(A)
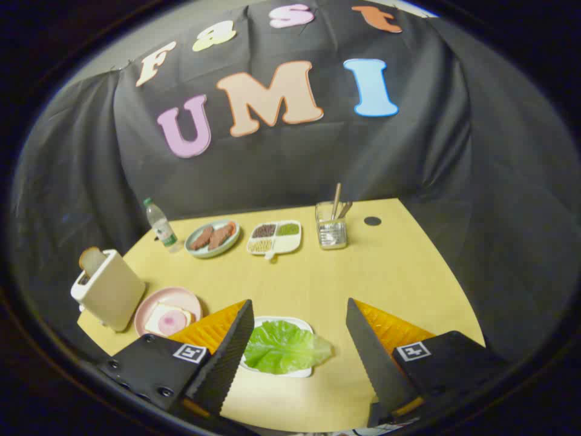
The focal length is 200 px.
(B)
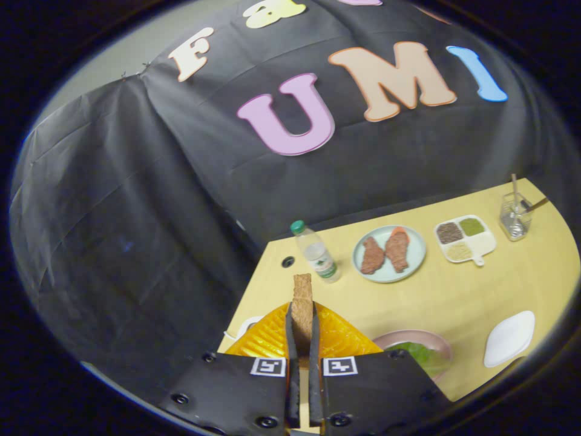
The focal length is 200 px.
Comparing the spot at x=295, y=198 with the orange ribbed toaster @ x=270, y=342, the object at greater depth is the spot at x=295, y=198.
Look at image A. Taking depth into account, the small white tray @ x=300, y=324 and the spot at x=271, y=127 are 28.4 inches apart.
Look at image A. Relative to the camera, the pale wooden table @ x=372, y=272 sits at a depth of 16.2 inches.
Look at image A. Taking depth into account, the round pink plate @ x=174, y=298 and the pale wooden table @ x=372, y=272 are 19.6 inches apart.
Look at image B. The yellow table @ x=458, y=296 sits 10.9 inches from the camera.
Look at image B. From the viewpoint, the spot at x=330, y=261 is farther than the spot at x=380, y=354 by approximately 16.6 inches.
